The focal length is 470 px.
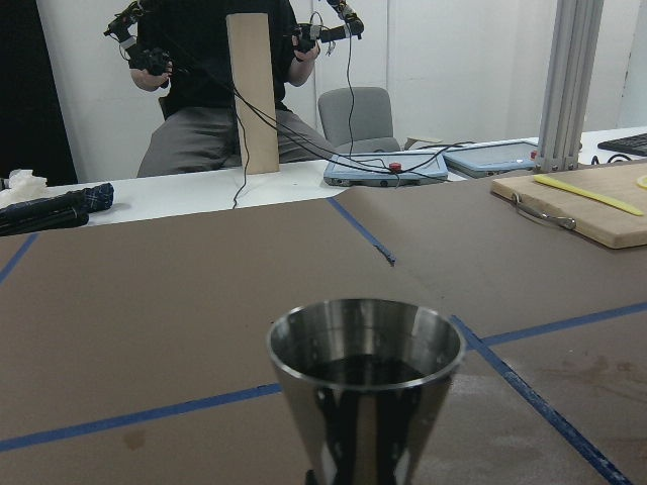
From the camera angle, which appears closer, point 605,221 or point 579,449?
point 579,449

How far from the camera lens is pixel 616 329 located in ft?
1.211

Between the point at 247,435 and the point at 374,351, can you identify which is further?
the point at 247,435

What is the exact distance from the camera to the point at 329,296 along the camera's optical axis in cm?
43.6

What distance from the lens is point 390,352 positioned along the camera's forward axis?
14.6cm

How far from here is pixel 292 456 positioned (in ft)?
0.880

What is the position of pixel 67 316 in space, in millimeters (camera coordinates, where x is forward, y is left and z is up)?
(422, 231, -65)

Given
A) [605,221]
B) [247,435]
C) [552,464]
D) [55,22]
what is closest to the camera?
[552,464]

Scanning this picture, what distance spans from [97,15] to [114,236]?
192.9 centimetres

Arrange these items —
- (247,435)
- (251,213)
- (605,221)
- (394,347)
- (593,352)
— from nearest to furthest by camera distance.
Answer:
1. (394,347)
2. (247,435)
3. (593,352)
4. (605,221)
5. (251,213)

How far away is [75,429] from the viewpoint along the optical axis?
0.962 ft

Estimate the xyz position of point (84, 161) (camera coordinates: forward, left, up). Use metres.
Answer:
(2.275, 1.161, 0.407)

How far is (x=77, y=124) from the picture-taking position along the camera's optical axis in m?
2.206

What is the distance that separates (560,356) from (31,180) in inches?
44.26

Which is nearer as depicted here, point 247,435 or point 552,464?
point 552,464

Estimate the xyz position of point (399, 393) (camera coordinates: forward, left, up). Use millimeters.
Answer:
(110, -18, -35)

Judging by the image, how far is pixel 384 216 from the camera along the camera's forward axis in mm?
627

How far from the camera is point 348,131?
2191mm

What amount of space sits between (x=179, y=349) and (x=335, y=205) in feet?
1.193

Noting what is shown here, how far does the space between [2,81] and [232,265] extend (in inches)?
80.72

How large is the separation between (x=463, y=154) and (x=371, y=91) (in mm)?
1073

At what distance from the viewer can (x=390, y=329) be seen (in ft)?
0.474

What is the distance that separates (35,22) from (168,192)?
1.402 m
